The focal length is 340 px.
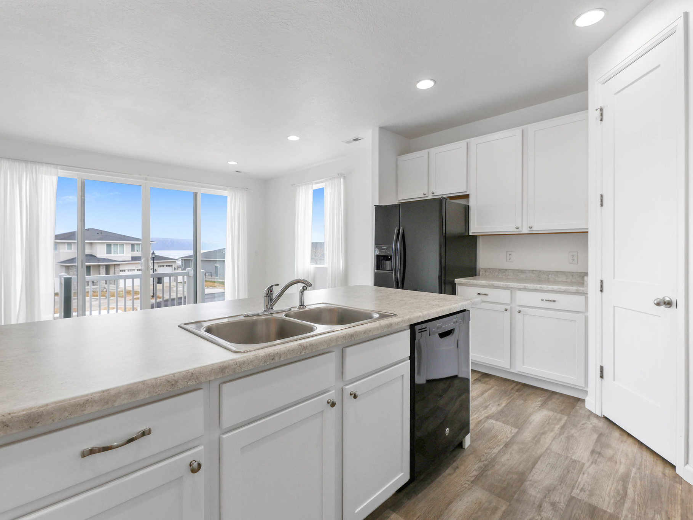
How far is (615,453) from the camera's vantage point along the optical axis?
1996 mm

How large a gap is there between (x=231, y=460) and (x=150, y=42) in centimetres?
259

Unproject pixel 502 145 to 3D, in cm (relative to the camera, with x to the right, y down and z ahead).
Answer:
(148, -109, 321)

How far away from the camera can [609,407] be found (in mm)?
2330

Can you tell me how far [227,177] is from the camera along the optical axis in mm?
6065

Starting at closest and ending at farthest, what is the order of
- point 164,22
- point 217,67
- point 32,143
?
point 164,22, point 217,67, point 32,143

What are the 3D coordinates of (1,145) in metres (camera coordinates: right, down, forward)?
(-4.13, -1.37, 3.98)

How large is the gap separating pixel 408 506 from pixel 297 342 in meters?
1.09

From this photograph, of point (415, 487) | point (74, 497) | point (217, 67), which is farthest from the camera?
point (217, 67)

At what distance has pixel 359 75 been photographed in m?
2.72

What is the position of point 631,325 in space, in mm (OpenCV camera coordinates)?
(1773, 405, 2121)

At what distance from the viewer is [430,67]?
103 inches

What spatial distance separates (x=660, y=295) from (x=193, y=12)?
313 centimetres

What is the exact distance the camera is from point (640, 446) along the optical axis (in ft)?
6.75

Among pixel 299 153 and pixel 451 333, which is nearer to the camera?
pixel 451 333

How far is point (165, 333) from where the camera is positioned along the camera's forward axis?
1.21 metres

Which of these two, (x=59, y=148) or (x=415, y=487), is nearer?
(x=415, y=487)

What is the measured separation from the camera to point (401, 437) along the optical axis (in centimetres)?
156

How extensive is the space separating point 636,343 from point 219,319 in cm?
243

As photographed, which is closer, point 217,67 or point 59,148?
point 217,67

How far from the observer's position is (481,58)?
250 cm

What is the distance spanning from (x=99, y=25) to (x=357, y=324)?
7.92 feet

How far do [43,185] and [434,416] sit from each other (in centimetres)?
523
